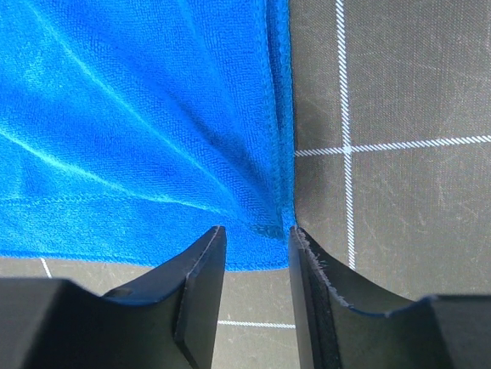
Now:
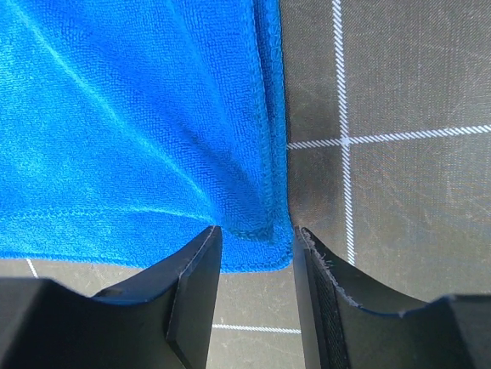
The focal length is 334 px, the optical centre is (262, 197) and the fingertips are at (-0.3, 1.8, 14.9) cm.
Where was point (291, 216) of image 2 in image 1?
[297, 218]
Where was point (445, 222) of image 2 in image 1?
[437, 223]
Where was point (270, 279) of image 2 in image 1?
[276, 277]
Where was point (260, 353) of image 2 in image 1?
[264, 348]
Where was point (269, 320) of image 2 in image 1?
[274, 316]
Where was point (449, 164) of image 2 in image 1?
[441, 171]
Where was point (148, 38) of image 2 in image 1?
[168, 54]
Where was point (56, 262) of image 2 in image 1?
[70, 261]
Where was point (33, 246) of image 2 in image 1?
[48, 246]
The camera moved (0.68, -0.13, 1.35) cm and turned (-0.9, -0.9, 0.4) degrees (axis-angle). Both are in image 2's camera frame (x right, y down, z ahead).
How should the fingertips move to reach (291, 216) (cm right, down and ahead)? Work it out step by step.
In image 1: (297, 218)
Lens distortion: small
Without the rotation = (297, 218) rotated by (0.9, 0.9, -0.4) degrees = (302, 213)
Shift in x = 302 - 291 = 11 px
Pixels from centre = 302 - 262 = 40 px
Depth = (focal length * move right - pixels from centre * move ahead) / shift = (334 * 0.68 - 40 * 1.35) / 11 = (227.12 - 54) / 11 = 173.12 / 11 = 15.7 cm
Right of the camera = (x - centre x) * depth / focal length = (291 - 262) * 15.7 / 334 = 1.4 cm
Down from the camera = (y - centre y) * depth / focal length = (216 - 197) * 15.7 / 334 = 0.9 cm
Offset = (right, down, depth) - fingertips = (1.4, 0.9, 15.7) - (-0.3, 1.8, 14.9) = (1.7, -0.9, 0.8) cm
Between the fingers? maybe
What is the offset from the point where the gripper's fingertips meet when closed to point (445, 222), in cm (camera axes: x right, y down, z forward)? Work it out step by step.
In image 1: (437, 223)
Lens distortion: small
Without the rotation = (437, 223) rotated by (0.9, 0.9, -0.4) degrees = (444, 217)
Shift in y = 217 - 222 = -5 px, too small to triangulate
Depth ≈ 14.6 cm
Right of the camera = (x - centre x) * depth / focal length = (445 - 262) * 14.6 / 334 = 8.0 cm
Down from the camera = (y - centre y) * depth / focal length = (222 - 197) * 14.6 / 334 = 1.1 cm
Offset = (right, down, depth) - fingertips = (8.0, 1.1, 14.6) - (-0.3, 1.8, 14.9) = (8.3, -0.7, -0.3) cm
Between the fingers? no
